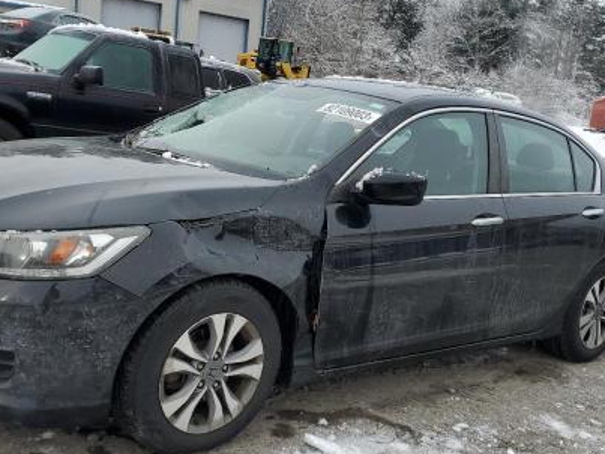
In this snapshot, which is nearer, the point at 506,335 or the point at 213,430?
the point at 213,430

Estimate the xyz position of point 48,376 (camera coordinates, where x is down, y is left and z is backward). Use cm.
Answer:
(54, 91, -290)

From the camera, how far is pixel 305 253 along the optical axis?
11.4 feet

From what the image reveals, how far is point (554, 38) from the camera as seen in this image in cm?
7727

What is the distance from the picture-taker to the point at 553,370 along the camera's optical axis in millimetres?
5154

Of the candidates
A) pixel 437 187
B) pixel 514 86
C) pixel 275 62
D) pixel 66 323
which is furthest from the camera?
pixel 514 86

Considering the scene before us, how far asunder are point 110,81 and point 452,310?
5.22 meters

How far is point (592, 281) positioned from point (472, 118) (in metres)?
1.47

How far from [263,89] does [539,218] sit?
173 centimetres

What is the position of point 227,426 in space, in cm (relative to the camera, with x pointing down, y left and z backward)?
(83, 31, -338)

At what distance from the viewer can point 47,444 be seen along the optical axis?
328 cm

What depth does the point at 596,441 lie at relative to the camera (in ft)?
13.7

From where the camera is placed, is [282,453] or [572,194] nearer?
[282,453]

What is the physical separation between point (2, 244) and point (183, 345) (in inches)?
30.5

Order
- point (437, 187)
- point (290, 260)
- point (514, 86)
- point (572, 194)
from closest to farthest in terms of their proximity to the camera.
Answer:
point (290, 260) → point (437, 187) → point (572, 194) → point (514, 86)

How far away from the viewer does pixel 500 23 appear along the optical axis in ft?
213

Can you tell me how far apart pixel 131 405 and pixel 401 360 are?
4.93 feet

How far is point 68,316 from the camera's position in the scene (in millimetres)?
2883

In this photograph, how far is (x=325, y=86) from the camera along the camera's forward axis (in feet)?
14.7

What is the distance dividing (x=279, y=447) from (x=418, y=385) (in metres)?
1.23

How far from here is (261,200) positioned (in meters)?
3.39

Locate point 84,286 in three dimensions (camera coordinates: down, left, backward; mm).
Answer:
(212, 780, -2897)

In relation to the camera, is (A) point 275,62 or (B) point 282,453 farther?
(A) point 275,62
